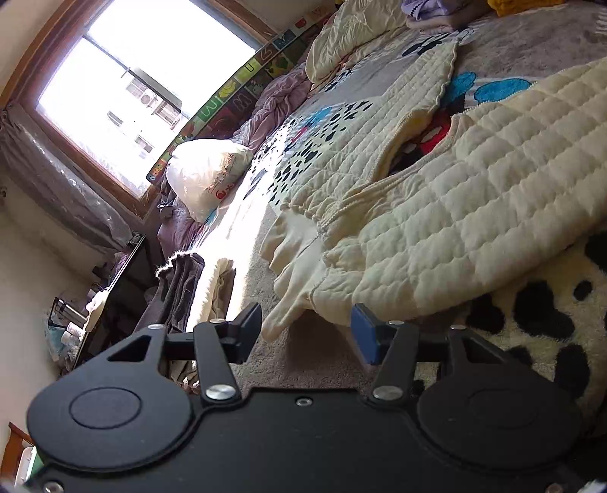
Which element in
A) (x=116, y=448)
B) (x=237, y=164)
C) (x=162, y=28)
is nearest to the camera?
(x=116, y=448)

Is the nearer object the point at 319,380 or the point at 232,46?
the point at 319,380

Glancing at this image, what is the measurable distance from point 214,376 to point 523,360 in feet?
0.446

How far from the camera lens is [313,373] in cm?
19.5

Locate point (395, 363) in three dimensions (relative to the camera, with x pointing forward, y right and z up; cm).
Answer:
(7.0, 2.5, -3.3)

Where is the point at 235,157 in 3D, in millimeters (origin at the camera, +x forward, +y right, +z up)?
(1078, -278, 347)

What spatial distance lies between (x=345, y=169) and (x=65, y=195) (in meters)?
1.903

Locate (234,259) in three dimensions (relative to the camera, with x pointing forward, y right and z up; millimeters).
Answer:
(508, -130, -28)

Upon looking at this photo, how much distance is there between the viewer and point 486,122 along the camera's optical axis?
7.49 inches

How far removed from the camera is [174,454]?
3.9cm

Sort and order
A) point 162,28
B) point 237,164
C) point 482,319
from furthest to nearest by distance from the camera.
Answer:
1. point 162,28
2. point 237,164
3. point 482,319

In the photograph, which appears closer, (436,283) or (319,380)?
(436,283)

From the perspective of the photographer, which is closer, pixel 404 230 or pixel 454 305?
pixel 454 305

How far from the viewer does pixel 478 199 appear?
15.9 cm

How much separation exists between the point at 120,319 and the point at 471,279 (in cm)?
215.8

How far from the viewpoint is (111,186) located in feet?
5.043

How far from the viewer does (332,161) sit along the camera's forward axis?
0.376 meters

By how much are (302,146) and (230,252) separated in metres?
0.303

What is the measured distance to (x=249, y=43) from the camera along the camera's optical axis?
1527 mm

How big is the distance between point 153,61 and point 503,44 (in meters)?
1.960

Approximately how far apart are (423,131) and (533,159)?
0.557ft

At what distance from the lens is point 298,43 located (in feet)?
4.944

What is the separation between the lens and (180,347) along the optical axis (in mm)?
86
